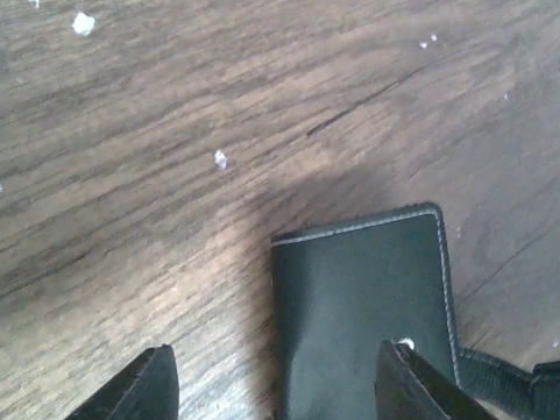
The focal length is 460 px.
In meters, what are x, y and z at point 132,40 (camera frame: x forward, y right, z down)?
(0.162, -0.053, -0.061)

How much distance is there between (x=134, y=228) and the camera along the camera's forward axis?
6.12 inches

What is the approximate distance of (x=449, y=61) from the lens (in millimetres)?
225

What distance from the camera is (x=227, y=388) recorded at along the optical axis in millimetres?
163

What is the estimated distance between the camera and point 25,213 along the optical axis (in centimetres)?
14.2

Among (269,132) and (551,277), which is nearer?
(269,132)

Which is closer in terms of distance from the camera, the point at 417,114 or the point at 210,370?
the point at 210,370

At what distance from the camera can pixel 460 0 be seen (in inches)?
9.16

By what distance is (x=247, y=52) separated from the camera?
0.180 metres

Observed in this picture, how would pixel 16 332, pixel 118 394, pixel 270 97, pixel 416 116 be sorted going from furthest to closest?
pixel 416 116 → pixel 270 97 → pixel 16 332 → pixel 118 394

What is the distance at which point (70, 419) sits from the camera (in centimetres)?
6.3

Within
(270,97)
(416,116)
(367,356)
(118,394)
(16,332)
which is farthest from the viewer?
(416,116)

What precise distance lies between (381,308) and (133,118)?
110 mm

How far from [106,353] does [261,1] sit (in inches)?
5.73

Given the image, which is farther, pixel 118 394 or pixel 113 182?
pixel 113 182

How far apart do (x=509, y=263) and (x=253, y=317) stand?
13.7cm

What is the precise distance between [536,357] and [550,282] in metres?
0.040

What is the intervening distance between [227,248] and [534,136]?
0.182 metres

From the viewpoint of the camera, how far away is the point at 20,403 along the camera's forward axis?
137mm

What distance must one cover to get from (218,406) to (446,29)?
0.662 ft

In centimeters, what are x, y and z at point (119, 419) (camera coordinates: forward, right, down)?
(6.4, -2.3, 3.0)

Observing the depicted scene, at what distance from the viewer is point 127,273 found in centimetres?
15.3

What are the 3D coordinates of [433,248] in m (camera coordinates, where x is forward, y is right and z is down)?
(0.171, 0.057, 0.014)
